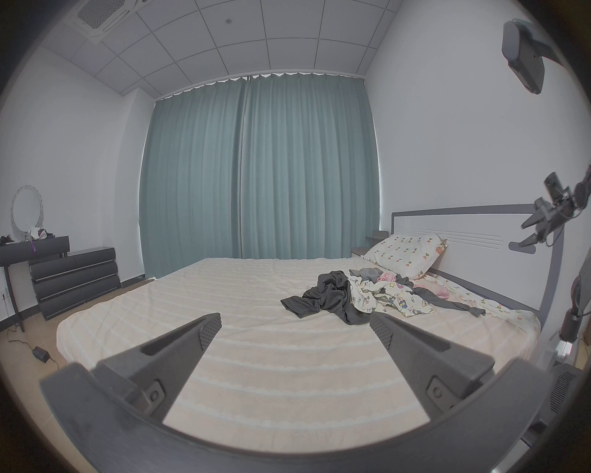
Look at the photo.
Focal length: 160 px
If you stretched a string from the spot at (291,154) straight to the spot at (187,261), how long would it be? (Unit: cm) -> That's roughly 187.3 cm.
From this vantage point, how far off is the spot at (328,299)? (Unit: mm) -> The spot at (328,299) sits about 601 mm away.
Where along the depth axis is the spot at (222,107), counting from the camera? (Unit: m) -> Somewhere near 1.650 m.
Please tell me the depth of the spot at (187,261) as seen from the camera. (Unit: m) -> Depth: 1.833 m.
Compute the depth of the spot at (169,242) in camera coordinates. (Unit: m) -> Looks like 1.811 m.
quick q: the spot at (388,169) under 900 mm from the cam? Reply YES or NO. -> NO
